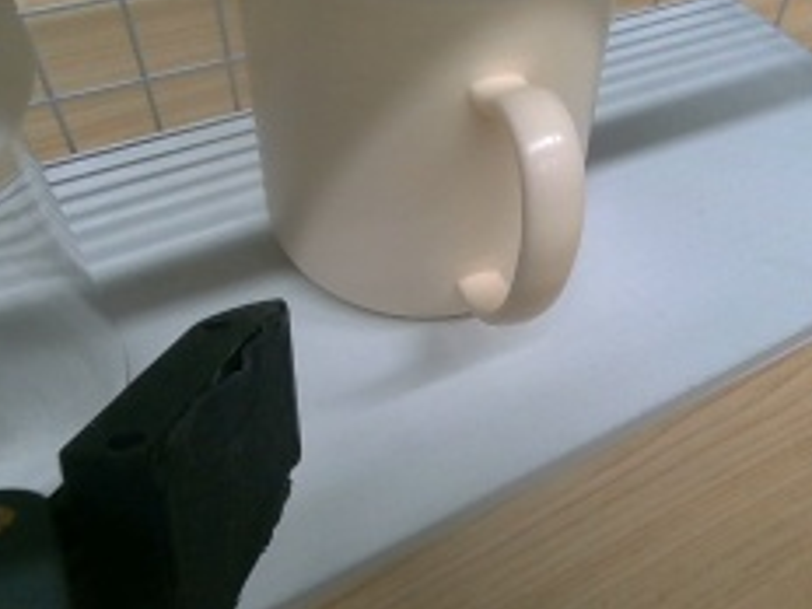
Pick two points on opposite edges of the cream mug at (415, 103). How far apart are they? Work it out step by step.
Physical size ≈ 7.4 cm
Endpoints: (253, 103), (593, 103)
Size in pixels = 593 - 253 = 340 px
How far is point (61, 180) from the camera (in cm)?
21.8
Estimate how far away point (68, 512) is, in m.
0.065
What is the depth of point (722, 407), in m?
0.211
